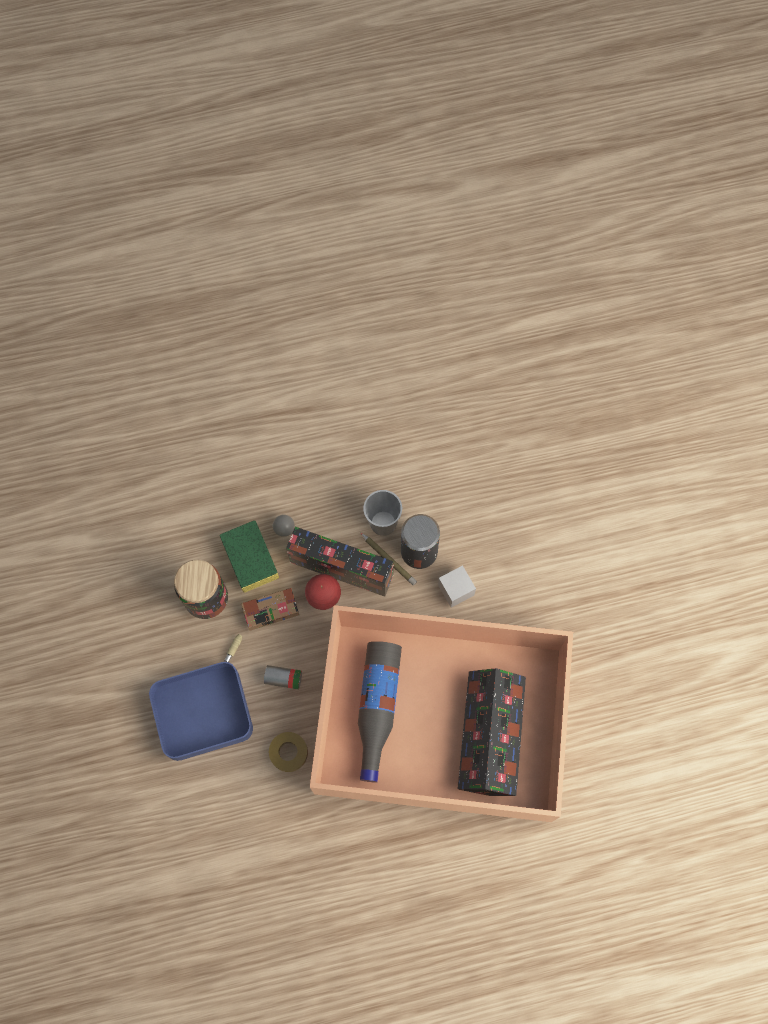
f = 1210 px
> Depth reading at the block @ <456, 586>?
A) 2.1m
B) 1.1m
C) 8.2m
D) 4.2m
A)
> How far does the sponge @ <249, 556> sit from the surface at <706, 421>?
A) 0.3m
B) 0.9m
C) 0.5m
B)
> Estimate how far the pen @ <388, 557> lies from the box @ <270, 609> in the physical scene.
0.2m.
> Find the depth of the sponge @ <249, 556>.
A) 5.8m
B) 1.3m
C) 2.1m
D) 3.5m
C)
